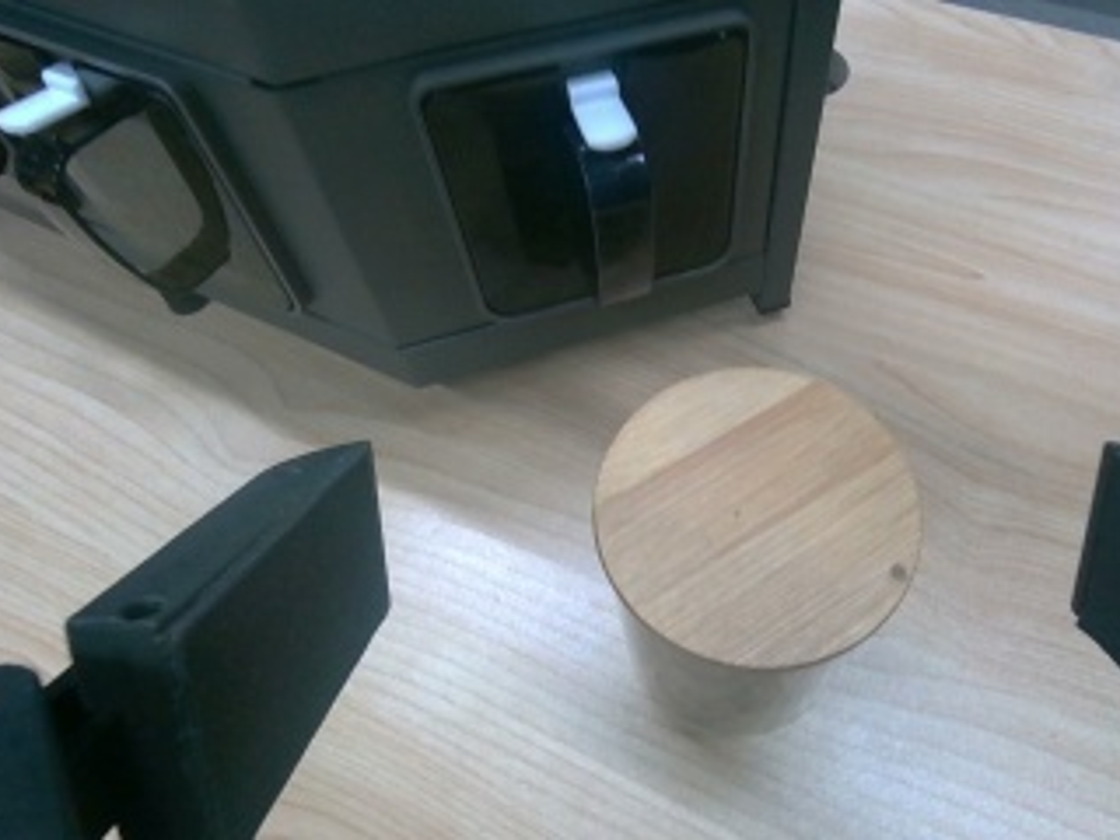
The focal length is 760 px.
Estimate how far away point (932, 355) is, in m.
0.27
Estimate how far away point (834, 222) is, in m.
0.30
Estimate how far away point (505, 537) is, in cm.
24.4
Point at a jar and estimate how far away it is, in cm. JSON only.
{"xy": [757, 516], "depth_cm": 14.2}
